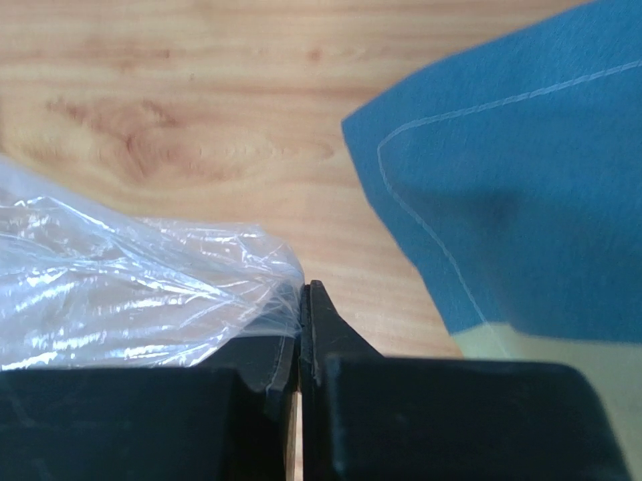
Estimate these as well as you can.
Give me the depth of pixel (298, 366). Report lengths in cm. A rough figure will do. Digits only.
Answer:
9
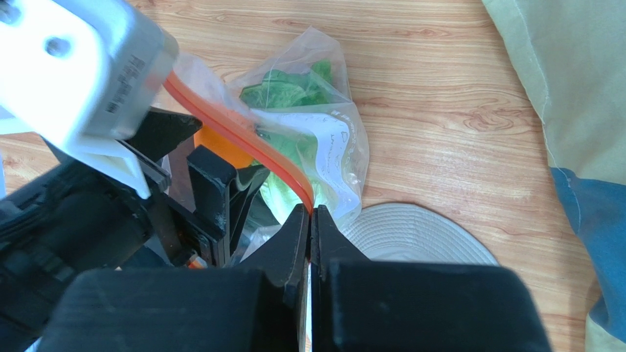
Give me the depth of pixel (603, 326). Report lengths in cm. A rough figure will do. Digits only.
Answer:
28
